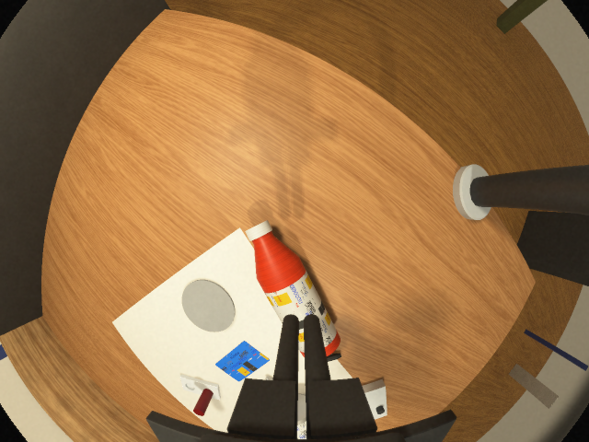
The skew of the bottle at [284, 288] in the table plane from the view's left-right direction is 64°.
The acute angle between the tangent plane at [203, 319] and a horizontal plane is 0°.
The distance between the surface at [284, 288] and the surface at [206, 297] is 0.137 metres.
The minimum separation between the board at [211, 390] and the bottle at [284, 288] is 0.192 metres.
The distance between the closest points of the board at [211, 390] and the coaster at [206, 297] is 0.128 metres.
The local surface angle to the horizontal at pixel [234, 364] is 0°.
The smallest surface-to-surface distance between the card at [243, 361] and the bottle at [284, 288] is 0.067 metres.
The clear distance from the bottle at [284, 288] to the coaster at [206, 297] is 0.063 metres.
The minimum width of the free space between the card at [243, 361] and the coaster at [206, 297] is 0.033 metres.
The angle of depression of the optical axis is 86°.
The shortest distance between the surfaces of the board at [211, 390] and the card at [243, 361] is 0.041 metres.
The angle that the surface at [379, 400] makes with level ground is 0°.
